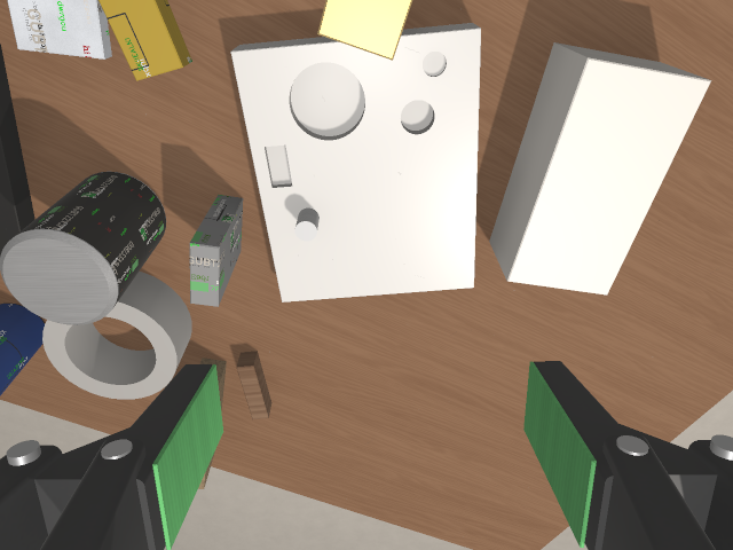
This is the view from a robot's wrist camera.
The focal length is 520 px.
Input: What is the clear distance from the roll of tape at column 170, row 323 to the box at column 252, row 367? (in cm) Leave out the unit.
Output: 5
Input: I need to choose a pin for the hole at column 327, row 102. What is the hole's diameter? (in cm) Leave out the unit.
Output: 5
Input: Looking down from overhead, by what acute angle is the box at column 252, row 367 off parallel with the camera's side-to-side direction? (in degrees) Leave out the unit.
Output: 84
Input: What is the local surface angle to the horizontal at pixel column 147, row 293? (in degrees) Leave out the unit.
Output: 90
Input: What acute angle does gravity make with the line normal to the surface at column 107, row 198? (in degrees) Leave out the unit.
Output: 90
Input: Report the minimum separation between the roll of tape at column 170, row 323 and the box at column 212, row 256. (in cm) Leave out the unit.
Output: 6
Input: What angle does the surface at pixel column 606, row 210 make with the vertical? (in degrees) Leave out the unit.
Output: 90
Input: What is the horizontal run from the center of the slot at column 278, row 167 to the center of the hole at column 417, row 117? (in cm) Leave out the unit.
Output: 11
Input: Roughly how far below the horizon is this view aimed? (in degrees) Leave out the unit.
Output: 59
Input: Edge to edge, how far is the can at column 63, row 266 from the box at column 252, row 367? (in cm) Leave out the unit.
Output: 13
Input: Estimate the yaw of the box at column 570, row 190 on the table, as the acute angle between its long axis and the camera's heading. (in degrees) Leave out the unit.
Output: 10
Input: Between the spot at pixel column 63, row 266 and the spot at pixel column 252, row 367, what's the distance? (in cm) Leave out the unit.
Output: 20
